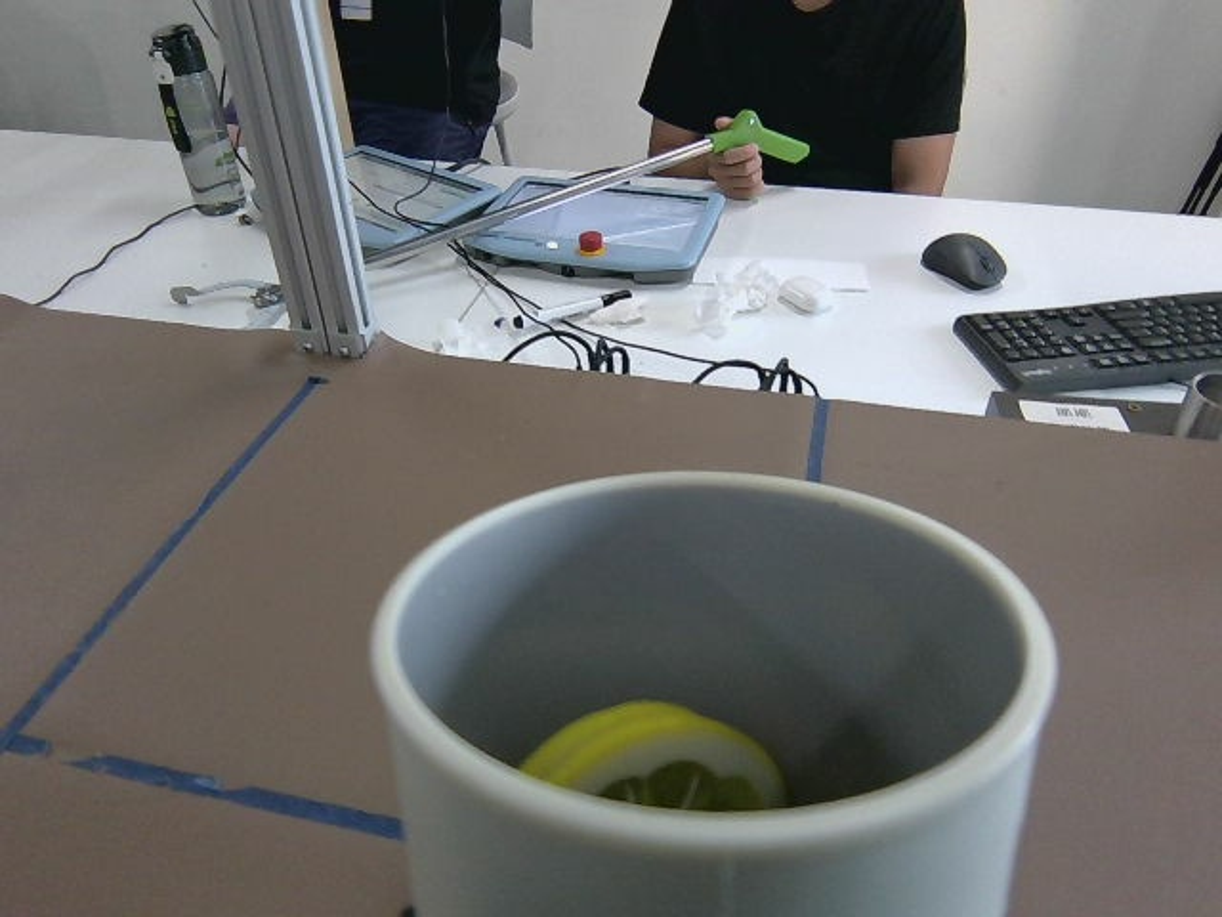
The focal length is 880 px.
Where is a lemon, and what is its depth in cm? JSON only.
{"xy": [646, 753], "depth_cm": 17.8}
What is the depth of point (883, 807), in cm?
12.1
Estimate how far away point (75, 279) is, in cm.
108.4
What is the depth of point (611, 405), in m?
0.684
